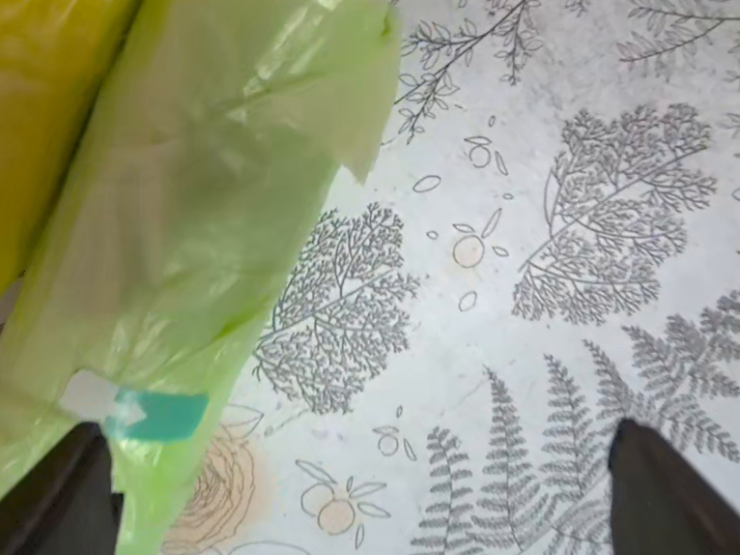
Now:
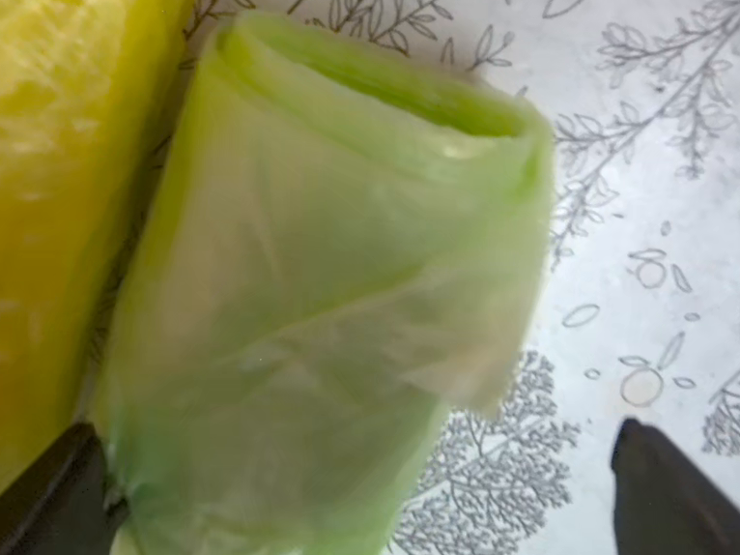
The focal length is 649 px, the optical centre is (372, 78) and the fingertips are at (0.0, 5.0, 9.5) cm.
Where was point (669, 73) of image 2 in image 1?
[499, 2]
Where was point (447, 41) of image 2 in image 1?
out of view
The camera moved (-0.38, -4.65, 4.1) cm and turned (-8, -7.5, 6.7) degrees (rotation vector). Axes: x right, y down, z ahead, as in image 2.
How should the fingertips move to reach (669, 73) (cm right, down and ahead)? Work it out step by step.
In image 1: (499, 2)
Lens distortion: small
Without the rotation = (499, 2) rotated by (8, 7.5, -6.7) degrees = (579, -117)
Shift in y = -117 - 73 = -190 px
Pixels from centre = -117 - 78 = -195 px
Depth = (focal length × move down - pixels from centre × move ahead) / shift = (649 × (-4.65) - (-195) × 4.1) / (-190) = (-3017.85 - (-799.5)) / (-190) = -2218.35 / (-190) = 11.7 cm
Right of the camera = (x - centre x) × depth / focal length = (669 - 372) × 11.7 / 649 = 5.4 cm
Down from the camera = (y - centre y) × depth / focal length = (73 - 78) × 11.7 / 649 = -0.1 cm
From the fingertips = (right, down, depth) - fingertips = (5.4, -0.1, 11.7) - (0.0, 5.0, 9.5) = (5.4, -5.1, 2.2) cm
Between the fingers? no
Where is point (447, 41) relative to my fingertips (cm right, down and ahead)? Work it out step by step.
In image 1: out of view, so can't triangulate
Depth by eye ≈ 11.8 cm
Right of the camera = (x - centre x) × depth / focal length = (447 - 372) × 11.8 / 649 = 1.4 cm
Down from the camera = (y - centre y) × depth / focal length = (41 - 78) × 11.8 / 649 = -0.7 cm
From the fingertips = (right, down, depth) - fingertips = (1.4, -0.7, 11.8) - (0.0, 5.0, 9.5) = (1.4, -5.7, 2.3) cm
Between the fingers? no
